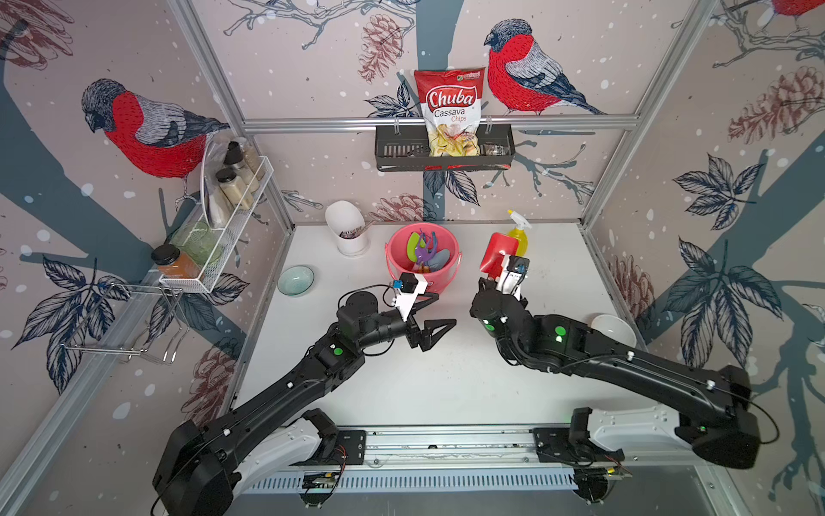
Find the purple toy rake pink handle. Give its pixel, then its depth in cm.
(426, 248), 98.3 cm
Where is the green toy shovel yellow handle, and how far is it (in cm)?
(411, 245), 99.8 cm
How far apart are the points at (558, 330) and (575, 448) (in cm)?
35.8
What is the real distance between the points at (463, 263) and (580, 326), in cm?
45.8
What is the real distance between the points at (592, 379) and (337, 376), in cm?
41.3
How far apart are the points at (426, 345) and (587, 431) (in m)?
0.374
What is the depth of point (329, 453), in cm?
68.0
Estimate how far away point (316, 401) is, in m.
0.533
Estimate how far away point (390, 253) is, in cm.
91.2
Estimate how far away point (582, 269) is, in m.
1.097
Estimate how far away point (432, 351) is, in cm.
62.8
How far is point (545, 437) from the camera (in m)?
0.755
